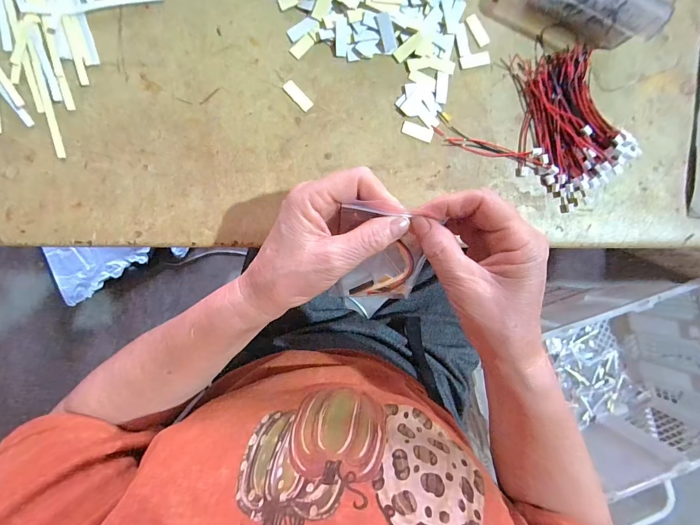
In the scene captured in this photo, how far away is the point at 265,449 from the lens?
230mm

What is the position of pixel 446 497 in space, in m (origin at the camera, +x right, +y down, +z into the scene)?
(0.070, 0.171, 0.236)

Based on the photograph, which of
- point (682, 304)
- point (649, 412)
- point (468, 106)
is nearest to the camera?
point (468, 106)

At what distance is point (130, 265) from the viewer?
3.080 ft

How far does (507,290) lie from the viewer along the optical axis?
19.5cm

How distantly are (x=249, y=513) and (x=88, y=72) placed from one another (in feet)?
1.13

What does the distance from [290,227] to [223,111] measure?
142 millimetres

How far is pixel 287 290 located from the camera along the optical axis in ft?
0.70

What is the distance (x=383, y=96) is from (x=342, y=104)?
38 mm

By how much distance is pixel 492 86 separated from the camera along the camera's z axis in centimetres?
30.2

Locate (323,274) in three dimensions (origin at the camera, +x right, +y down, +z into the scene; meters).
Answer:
(-0.017, 0.007, 0.208)

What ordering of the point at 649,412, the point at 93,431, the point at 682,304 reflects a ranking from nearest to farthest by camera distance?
the point at 93,431 → the point at 682,304 → the point at 649,412

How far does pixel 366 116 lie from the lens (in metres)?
0.29

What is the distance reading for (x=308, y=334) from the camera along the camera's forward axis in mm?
420

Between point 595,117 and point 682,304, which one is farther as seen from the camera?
point 682,304

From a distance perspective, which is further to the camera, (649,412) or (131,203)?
(649,412)

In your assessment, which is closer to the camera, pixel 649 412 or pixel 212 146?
pixel 212 146

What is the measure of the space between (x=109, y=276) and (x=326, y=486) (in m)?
0.98

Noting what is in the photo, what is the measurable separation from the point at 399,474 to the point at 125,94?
1.208 ft

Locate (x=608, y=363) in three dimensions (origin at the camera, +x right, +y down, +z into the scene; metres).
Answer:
(0.619, 0.240, 0.776)

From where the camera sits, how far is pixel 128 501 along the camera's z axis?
184 mm

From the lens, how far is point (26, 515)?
0.584ft

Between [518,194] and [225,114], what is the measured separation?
0.903 feet
